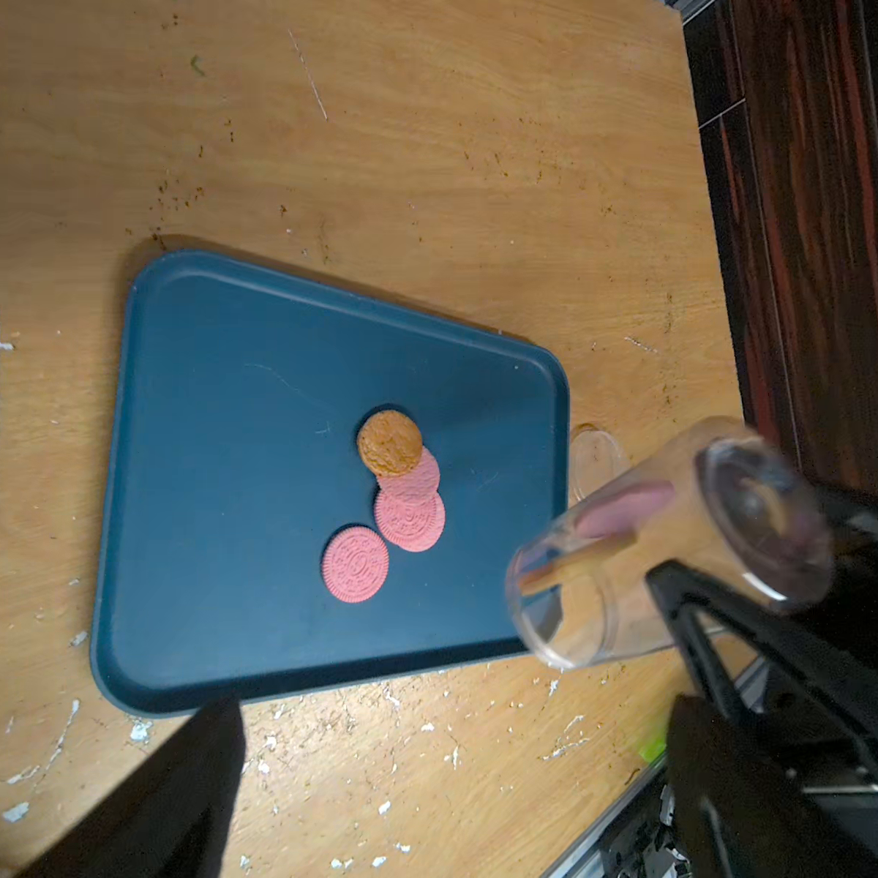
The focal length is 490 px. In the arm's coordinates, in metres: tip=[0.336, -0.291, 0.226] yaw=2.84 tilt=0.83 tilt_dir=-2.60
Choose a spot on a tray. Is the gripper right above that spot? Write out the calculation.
Tray: pixel (219, 424)
Going straight down, the gripper lands at: (218, 585)
Offset right in the image ≈ -0.004 m
Offset up in the image ≈ 0.080 m
Image right, in the arm's axes = (cos(yaw), sin(yaw)) = (cos(2.84), sin(2.84)) = (-0.955, 0.297)
Image up, in the arm's axes = (-sin(yaw), cos(yaw)) = (-0.297, -0.955)
Move = offset right × image right + offset up × image up = -0.004 × (-0.955, 0.297) + 0.080 × (-0.297, -0.955) = (-0.020, -0.078) m
Goal = tip + move = (0.336, -0.291) + (-0.020, -0.078) = (0.316, -0.369) m
Length of the move = √((-0.020)² + (-0.078)²) = 0.081 m
Lined up (within 0.02 m)? 0.081 ≥ 0.02, so no
